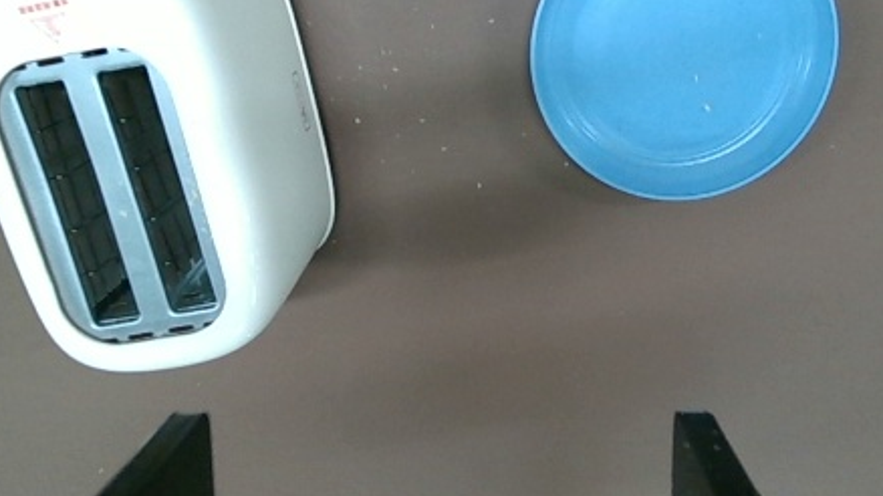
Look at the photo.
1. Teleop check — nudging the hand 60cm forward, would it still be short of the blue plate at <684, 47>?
No
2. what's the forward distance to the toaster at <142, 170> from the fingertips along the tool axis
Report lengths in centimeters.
23.9cm
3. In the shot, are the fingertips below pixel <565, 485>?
No
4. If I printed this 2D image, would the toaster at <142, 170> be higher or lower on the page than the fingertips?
Higher
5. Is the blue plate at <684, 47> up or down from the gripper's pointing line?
Up
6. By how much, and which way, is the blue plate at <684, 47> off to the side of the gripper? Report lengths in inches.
Right 5.4in
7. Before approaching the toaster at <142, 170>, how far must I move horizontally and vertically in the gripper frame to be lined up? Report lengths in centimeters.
Left 17.1cm, up 2.2cm
